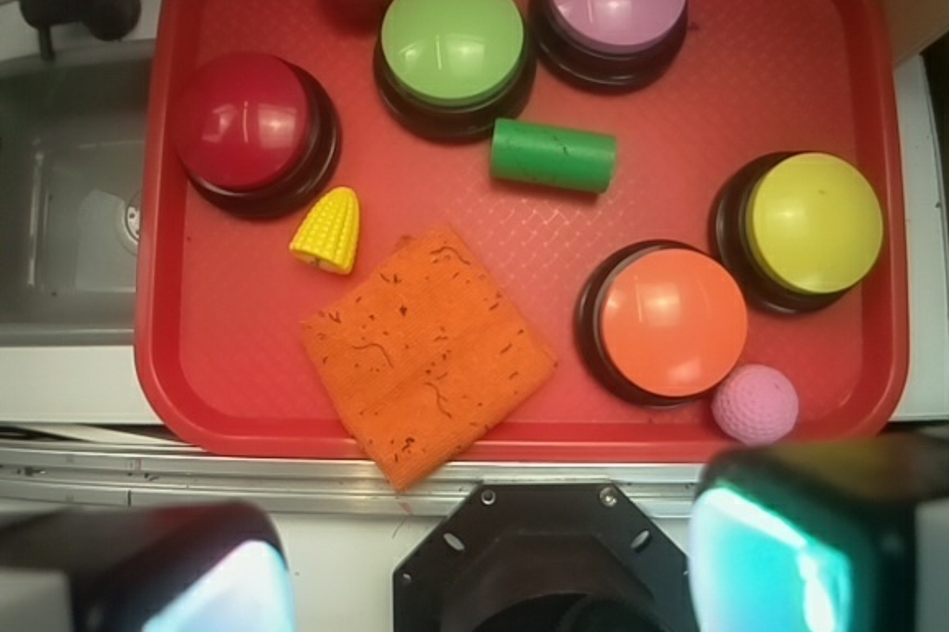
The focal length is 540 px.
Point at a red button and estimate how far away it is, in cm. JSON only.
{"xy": [246, 126], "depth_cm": 25.1}
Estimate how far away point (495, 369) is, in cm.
27.1
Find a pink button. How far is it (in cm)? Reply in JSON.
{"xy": [615, 0], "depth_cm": 26.0}
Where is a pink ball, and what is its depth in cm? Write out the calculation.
Position in the image: (758, 401)
Endpoints: (729, 434), (786, 378)
Apparent size = sqrt((786 - 729)**2 + (434 - 378)**2) = 80 px
Physical size ~ 4.0 cm
Depth = focal length * physical size / apparent size = 540 * 4.0 / 80 = 27.0 cm
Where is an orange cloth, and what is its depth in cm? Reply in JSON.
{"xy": [426, 354], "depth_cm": 26.7}
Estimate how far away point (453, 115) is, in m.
0.268
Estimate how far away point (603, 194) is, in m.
0.289
